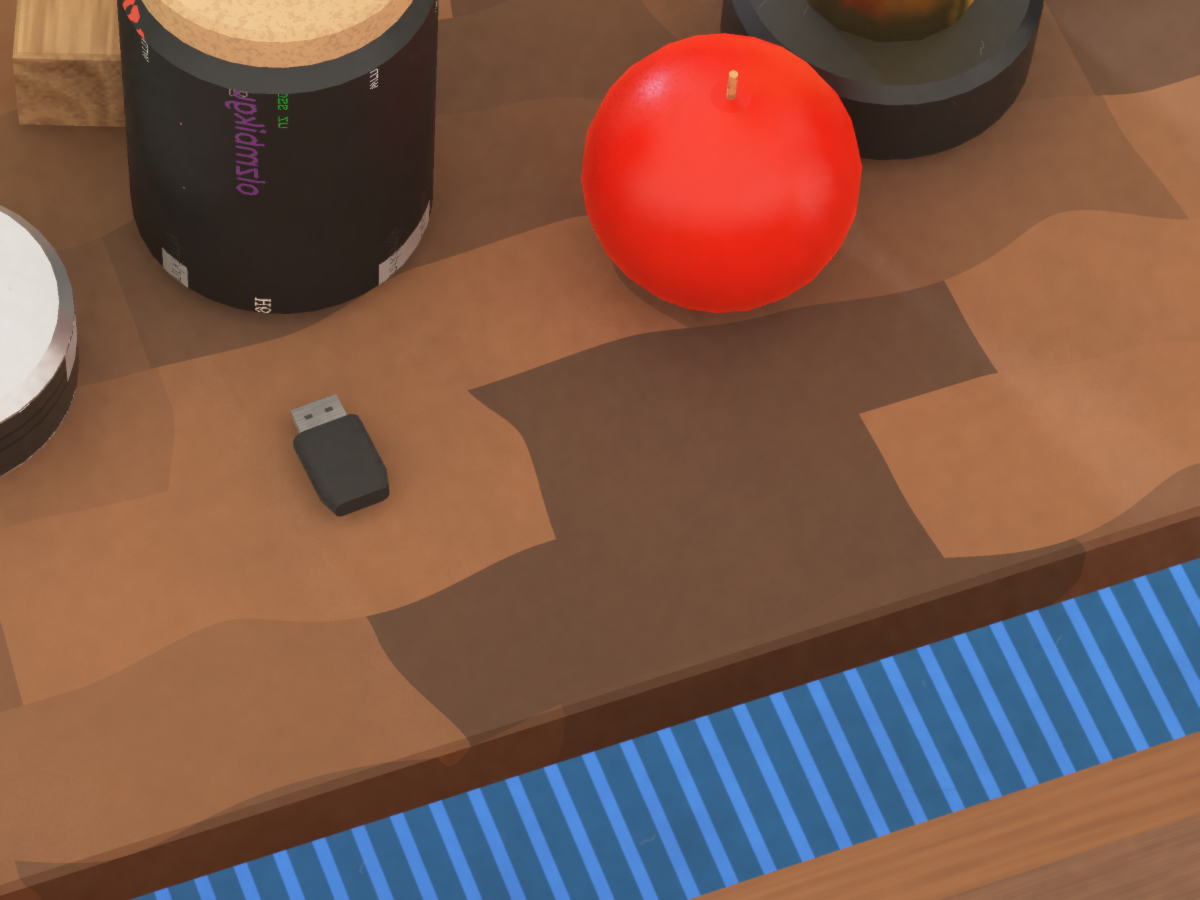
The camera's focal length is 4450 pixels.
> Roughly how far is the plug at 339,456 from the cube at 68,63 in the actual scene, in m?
0.14
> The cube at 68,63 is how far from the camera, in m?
1.28
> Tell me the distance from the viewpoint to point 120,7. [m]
1.20
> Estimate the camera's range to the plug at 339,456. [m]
1.24
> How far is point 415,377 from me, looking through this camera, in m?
1.26
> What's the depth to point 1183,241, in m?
1.30
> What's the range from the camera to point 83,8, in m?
1.29
